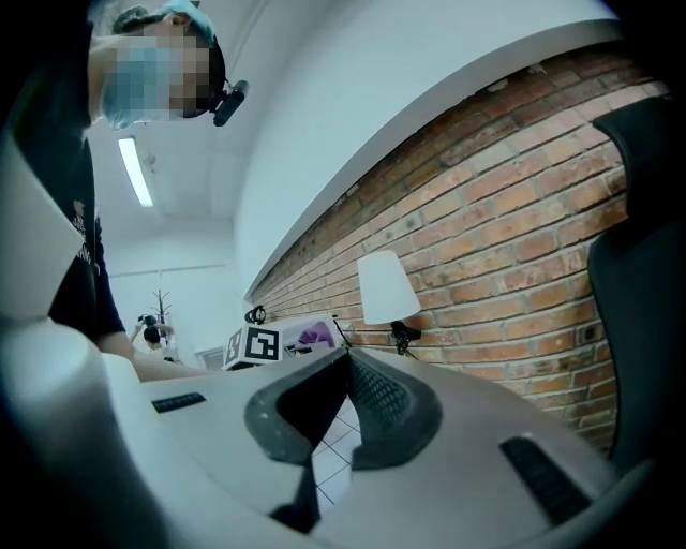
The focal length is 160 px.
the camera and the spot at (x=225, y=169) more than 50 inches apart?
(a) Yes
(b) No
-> (a)
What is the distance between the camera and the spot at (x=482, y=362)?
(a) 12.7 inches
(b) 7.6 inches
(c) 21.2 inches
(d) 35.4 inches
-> (a)
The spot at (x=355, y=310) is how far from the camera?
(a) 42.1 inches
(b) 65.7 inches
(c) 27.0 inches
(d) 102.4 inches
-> (c)
